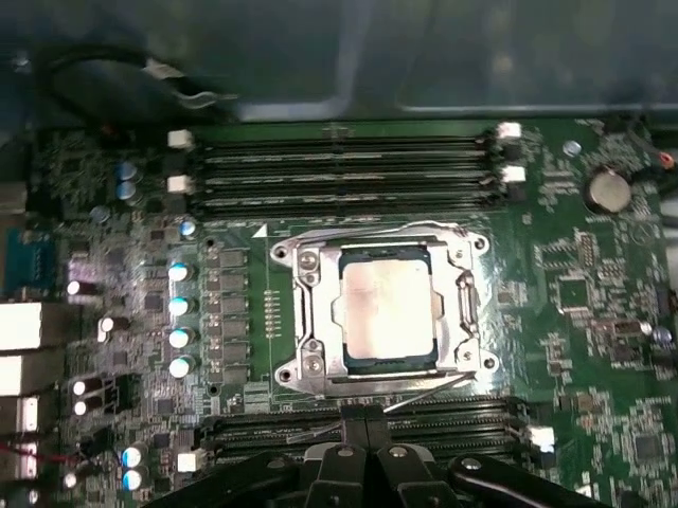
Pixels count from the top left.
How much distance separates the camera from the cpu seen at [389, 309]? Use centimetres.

18.7cm.

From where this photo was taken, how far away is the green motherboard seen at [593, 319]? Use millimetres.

I'd estimate 201mm.

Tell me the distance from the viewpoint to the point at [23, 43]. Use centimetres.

About 13.4cm.

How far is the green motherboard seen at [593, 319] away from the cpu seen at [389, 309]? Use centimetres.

They're about 10.2cm apart.

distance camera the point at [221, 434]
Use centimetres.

18.1cm, roughly.

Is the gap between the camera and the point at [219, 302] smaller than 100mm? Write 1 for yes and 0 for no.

0

